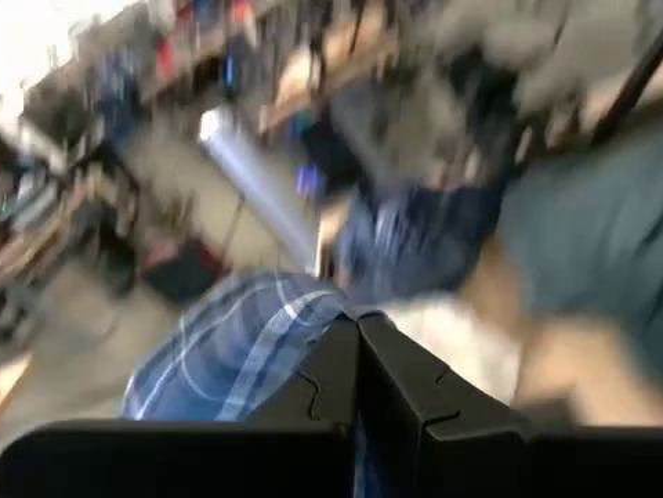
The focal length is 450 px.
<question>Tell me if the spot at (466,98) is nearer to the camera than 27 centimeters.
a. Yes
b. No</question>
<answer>b. No</answer>
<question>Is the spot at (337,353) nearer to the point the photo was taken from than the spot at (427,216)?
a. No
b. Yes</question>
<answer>b. Yes</answer>
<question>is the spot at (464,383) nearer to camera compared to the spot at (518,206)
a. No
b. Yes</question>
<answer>b. Yes</answer>
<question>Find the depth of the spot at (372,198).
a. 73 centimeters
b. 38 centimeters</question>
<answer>a. 73 centimeters</answer>
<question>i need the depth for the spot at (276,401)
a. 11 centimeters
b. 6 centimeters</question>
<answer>b. 6 centimeters</answer>
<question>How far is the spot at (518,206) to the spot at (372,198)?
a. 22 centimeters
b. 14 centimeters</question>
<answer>a. 22 centimeters</answer>
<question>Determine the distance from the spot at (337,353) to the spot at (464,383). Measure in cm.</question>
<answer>2 centimeters</answer>
